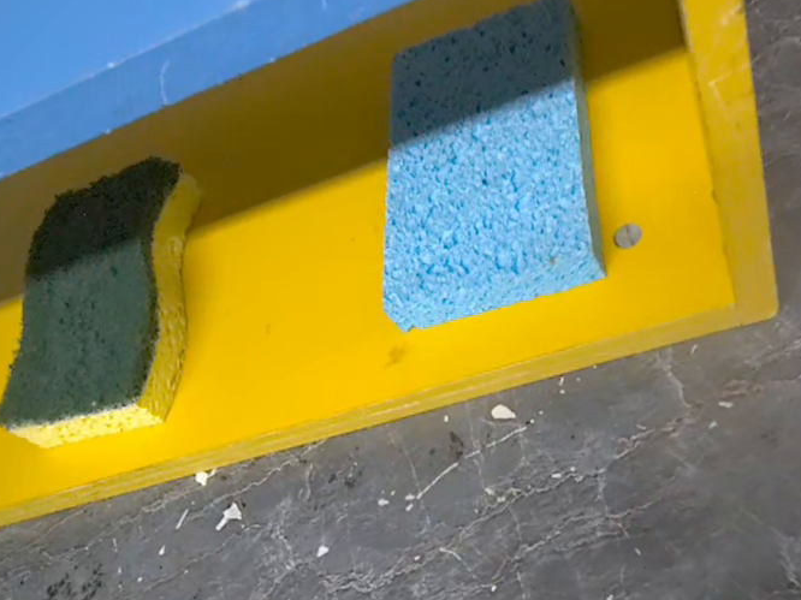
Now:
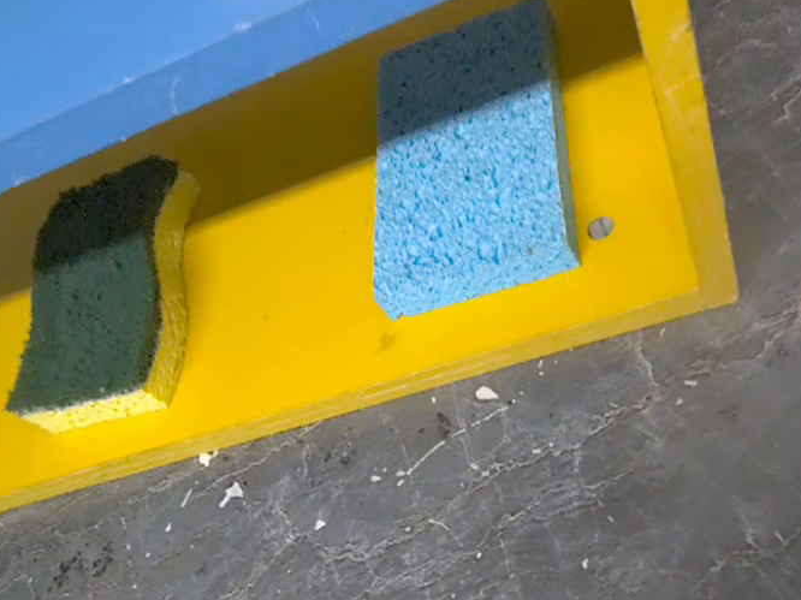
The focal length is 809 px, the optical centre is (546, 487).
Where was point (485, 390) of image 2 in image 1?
[501, 408]
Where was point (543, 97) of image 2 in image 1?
[566, 97]
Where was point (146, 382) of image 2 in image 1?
[140, 396]
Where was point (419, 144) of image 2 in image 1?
[433, 146]
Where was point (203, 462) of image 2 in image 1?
[200, 481]
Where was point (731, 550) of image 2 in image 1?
[772, 588]
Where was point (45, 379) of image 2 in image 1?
[34, 391]
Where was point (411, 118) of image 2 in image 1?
[425, 119]
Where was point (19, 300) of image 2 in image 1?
[11, 308]
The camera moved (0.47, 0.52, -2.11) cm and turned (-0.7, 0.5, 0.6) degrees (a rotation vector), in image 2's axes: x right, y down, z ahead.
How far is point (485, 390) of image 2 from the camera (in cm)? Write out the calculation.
Same point in image 1: (501, 408)
Lens distortion: small
Without the rotation = (501, 408) rotated by (0.7, -0.5, -0.6) degrees = (493, 398)
Disparity in x = 493 - 485 = 8 px, too small to triangulate
Depth by eye ~ 30.0 cm
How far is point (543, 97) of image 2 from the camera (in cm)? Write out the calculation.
Same point in image 1: (566, 97)
Lens distortion: small, but non-square pixels can throw off triangulation
Depth by eye ~ 30.5 cm
